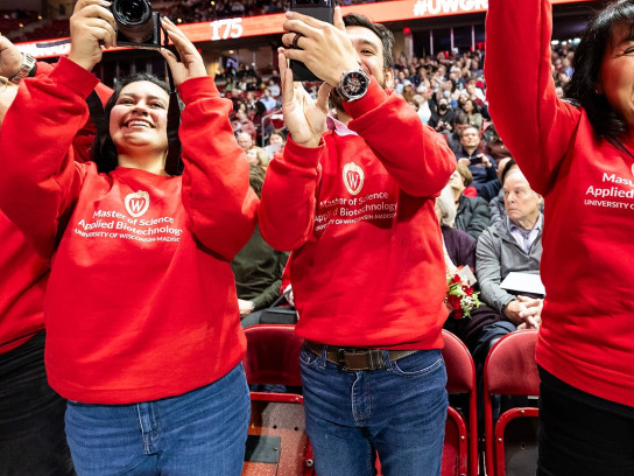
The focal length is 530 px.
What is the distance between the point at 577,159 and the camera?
104cm

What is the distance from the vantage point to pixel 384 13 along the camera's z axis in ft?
50.1

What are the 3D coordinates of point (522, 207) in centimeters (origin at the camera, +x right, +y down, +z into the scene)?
(116, -17, 284)

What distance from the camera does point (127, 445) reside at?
4.58 feet

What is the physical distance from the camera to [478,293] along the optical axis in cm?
286

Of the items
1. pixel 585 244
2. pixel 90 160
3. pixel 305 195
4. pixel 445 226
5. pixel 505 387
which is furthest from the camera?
pixel 445 226

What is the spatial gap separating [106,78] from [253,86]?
387 inches

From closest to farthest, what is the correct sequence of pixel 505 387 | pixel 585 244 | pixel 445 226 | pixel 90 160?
pixel 585 244
pixel 90 160
pixel 505 387
pixel 445 226

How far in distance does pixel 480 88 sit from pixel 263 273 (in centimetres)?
914

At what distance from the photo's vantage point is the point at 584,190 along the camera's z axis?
3.35ft

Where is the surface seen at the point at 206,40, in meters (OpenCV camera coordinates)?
(-3.63, -6.69, 17.87)

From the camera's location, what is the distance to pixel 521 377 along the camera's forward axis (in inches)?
81.8

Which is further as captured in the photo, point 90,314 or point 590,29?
point 90,314

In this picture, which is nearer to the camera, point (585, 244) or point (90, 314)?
point (585, 244)

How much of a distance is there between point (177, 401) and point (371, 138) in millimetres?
824

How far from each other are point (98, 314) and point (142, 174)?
388mm

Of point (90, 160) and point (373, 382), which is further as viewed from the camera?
point (90, 160)

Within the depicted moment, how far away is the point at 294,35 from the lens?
45.8 inches

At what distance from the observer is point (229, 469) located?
146 cm

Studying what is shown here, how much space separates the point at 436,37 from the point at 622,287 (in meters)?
19.2

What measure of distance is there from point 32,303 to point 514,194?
232 centimetres

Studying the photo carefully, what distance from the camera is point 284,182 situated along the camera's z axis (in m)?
1.32

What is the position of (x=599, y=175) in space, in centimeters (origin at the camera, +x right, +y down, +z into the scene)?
(58, -13, 101)
